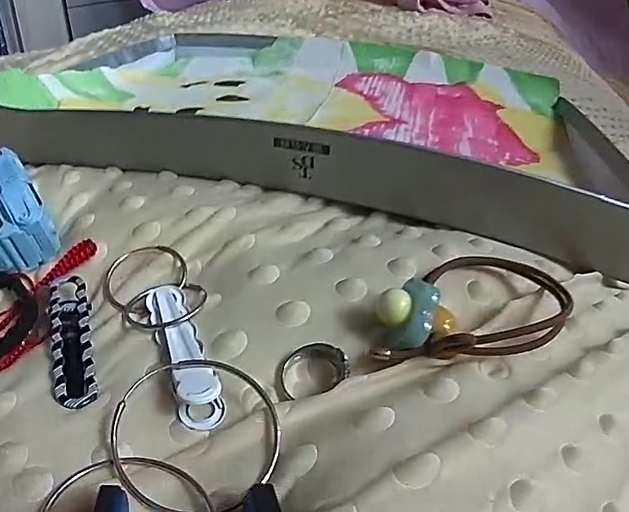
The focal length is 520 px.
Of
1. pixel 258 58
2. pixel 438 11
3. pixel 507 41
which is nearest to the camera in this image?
pixel 258 58

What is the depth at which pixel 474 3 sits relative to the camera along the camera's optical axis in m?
1.017

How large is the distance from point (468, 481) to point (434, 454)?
11mm

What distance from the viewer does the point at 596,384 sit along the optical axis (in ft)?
0.484

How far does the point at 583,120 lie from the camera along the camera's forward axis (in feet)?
1.110

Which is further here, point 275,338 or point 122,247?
point 122,247

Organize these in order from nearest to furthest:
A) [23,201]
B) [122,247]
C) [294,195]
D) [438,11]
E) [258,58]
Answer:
[23,201] < [122,247] < [294,195] < [258,58] < [438,11]

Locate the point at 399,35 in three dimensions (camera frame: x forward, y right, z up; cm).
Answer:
(71.8, 14.0, 32.7)

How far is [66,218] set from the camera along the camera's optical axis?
207 mm

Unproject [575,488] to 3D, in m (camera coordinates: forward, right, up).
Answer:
(0.117, 0.074, -0.055)

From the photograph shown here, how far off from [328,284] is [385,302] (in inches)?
1.05

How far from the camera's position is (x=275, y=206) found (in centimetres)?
21.8

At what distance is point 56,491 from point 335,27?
2.321ft

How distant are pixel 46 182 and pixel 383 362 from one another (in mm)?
182

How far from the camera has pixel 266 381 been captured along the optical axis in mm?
144

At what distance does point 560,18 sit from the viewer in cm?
118.3

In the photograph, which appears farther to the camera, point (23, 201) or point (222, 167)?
point (222, 167)

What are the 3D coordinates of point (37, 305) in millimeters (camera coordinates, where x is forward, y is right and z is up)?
(164, -97, -15)

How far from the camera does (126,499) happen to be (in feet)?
0.324

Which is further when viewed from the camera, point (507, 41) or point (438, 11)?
point (438, 11)

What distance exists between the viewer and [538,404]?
0.137m

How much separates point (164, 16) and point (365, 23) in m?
0.305

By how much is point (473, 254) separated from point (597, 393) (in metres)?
0.075
